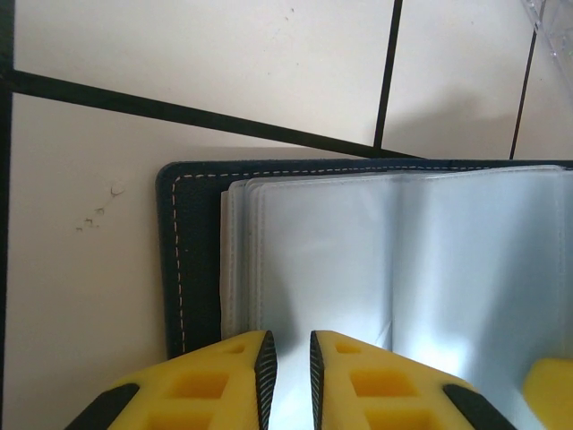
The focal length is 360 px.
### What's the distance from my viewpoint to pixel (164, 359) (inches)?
3.5

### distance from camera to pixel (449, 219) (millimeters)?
119

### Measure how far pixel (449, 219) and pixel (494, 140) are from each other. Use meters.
0.071

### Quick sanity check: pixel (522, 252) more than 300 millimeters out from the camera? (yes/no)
No

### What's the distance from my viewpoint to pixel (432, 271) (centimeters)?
12.0

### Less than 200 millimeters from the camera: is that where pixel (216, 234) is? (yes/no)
Yes

